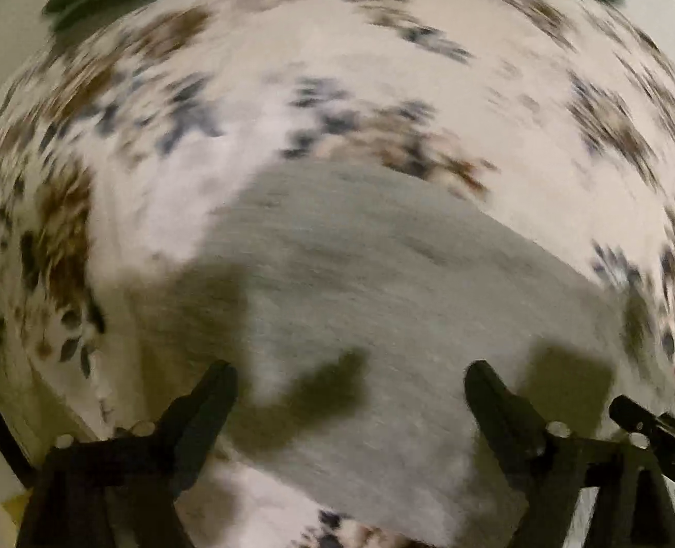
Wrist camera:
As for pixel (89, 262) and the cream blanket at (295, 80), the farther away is the cream blanket at (295, 80).
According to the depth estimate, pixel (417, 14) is thirty-one centimetres from the camera.
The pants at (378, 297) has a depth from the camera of twenty-three centimetres.
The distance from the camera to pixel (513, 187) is twenty-six centimetres.
